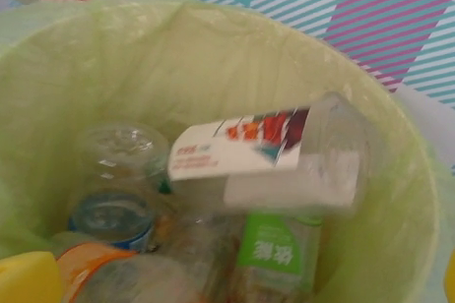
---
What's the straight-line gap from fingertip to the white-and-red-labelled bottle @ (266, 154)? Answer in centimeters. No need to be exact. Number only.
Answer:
13
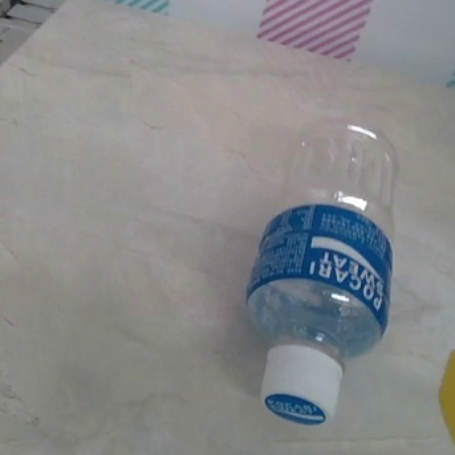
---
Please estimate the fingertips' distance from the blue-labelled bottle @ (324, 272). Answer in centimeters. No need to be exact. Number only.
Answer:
14
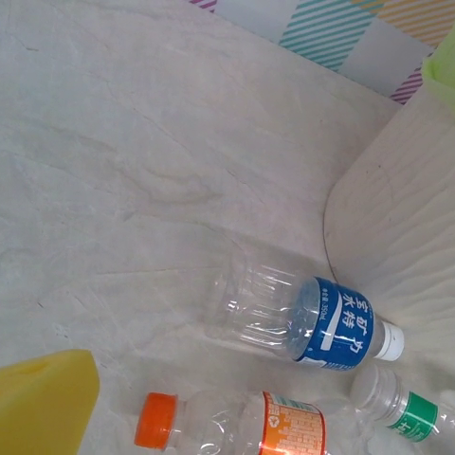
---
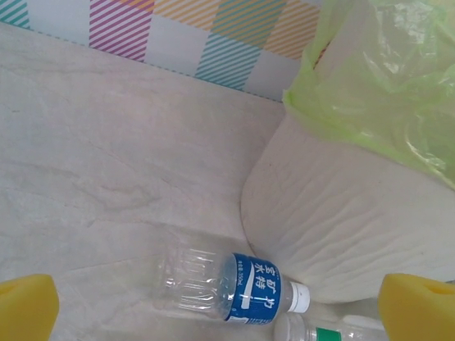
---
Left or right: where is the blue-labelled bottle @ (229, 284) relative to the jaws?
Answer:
right
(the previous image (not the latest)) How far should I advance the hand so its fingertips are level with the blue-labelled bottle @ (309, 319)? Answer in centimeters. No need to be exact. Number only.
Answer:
14
